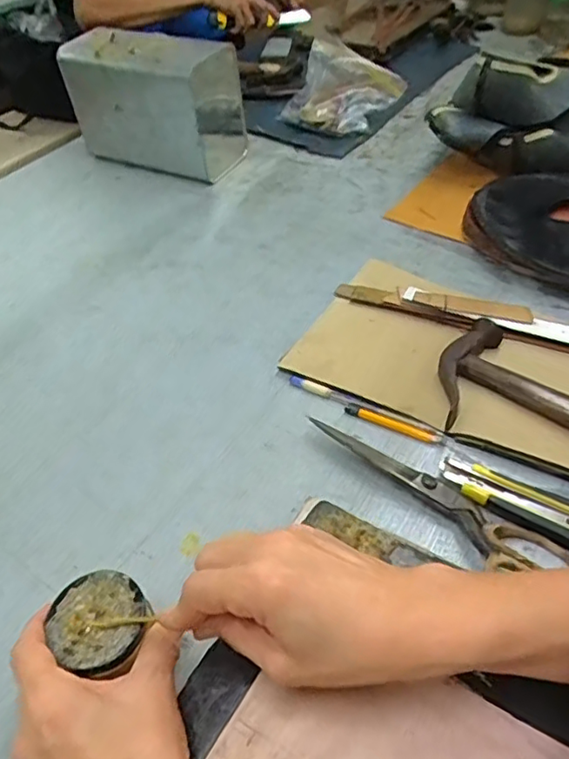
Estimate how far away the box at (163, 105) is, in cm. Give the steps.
Edge pixels: (71, 105), (243, 105)
Physical size parallel to the image plane ≈ 24.5 cm
Apparent size = 243 - 71 = 172 px
Focal length ≈ 590 px
Distance = focal length · physical size / apparent size = 590 · 24.5 / 172 = 84.0 cm
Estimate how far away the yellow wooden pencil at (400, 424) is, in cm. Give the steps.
Edge pixels: (345, 406), (441, 442)
Physical size parallel to the image plane ≈ 8.8 cm
Apparent size = √((441 - 345)² + (442 - 406)²) = 103 px
Distance = focal length · physical size / apparent size = 590 · 8.8 / 103 = 50.4 cm
